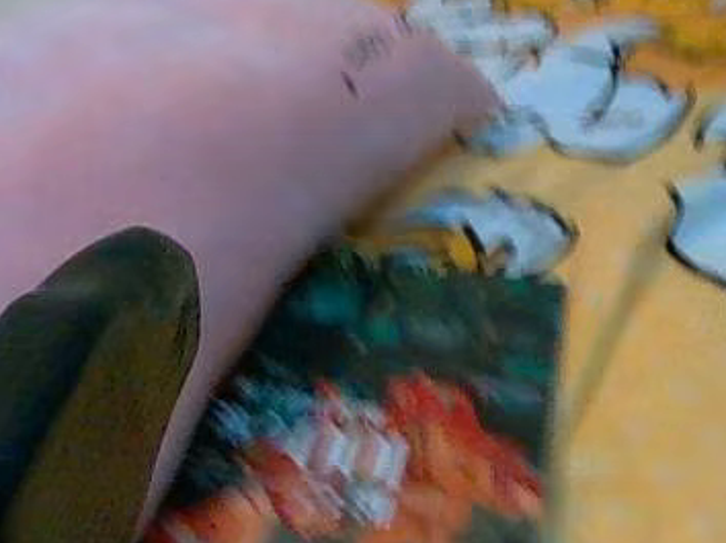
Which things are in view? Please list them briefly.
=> Dark gripper finger, pink object, multicoloured printed item, patterned surface
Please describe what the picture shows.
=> The blurry picture shows a dark gripper finger in front of a large pink object, beside a dark printed item with red and orange patches, on a yellowish surface with pale, black-outlined shapes.
How far away does point x=216, y=33 sit from the point where this was shot in inches? A rough figure will do. Just the number.
=> 15
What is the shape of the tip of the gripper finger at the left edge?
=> Rounded
Between point x=238, y=85 and point x=673, y=164, which is further from where the shot was taken?
=> point x=673, y=164
is the point @ x=388, y=460 behind point x=626, y=326 depth-wise
(yes/no)
=> no
Depth reading at point x=374, y=271 in inches? A rough figure will do. Just the number.
=> 17
